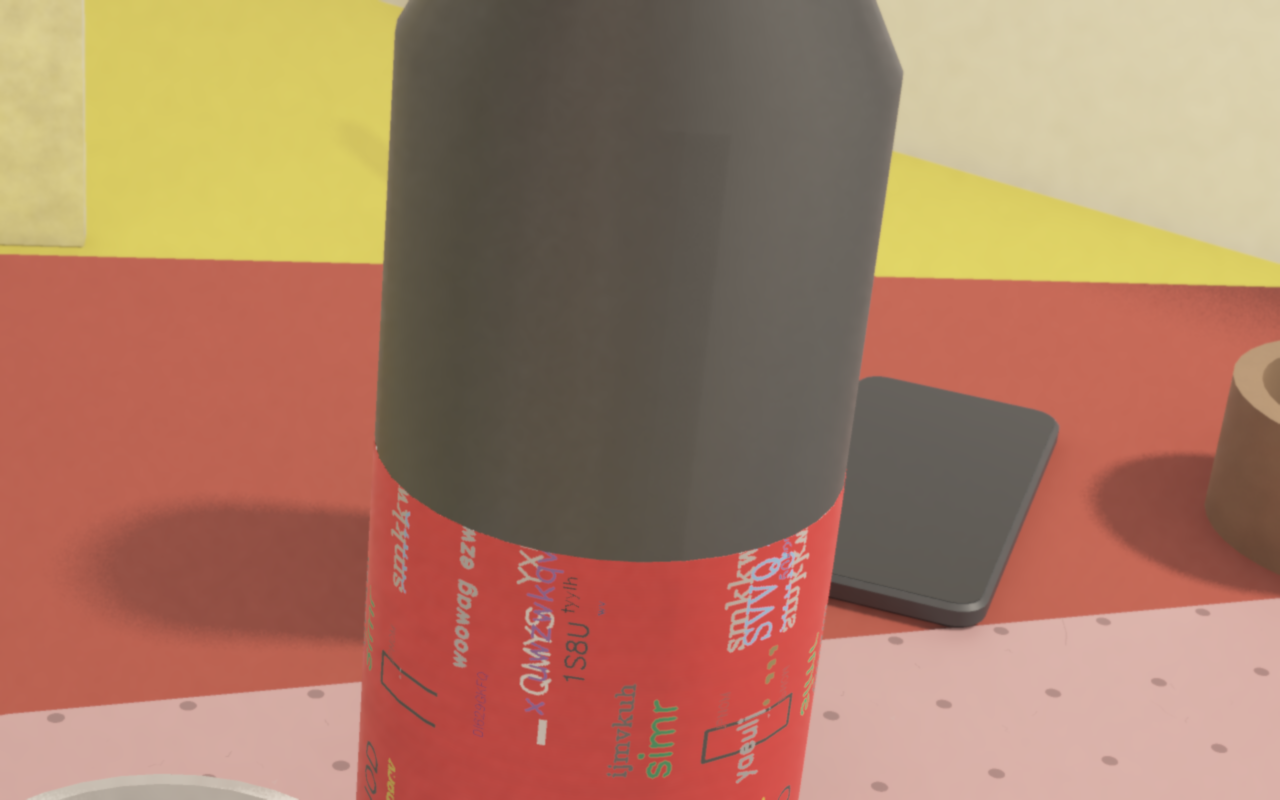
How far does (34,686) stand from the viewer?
634 millimetres

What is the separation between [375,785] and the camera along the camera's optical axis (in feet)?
1.492

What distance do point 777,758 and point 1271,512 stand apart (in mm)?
352

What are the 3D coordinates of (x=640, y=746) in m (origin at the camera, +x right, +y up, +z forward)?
(0.000, -0.061, 0.424)

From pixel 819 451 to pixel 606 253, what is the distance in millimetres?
60

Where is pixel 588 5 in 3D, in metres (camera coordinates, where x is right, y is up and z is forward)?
(-0.008, 0.062, 0.376)

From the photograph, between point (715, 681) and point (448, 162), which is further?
point (715, 681)

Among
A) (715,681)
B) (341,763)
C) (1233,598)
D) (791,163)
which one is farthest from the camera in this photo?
(1233,598)

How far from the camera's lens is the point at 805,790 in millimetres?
623

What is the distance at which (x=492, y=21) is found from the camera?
0.383 m

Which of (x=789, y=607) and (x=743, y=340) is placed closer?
(x=743, y=340)

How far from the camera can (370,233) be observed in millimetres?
3415

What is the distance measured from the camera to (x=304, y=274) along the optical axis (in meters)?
0.900

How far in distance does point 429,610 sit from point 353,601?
0.268 metres

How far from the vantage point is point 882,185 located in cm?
40.9

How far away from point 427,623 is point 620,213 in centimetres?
9.1

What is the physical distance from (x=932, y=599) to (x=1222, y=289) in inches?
12.81

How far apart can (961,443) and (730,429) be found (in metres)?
0.410

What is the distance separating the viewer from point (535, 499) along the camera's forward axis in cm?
40.4

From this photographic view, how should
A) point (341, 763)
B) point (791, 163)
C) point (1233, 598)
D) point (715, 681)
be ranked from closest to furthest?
point (791, 163) → point (715, 681) → point (341, 763) → point (1233, 598)

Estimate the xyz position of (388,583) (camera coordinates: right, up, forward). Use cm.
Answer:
(-4.6, -3.3, 43.5)

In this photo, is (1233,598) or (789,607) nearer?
(789,607)

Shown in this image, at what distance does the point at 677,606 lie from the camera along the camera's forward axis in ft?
1.355
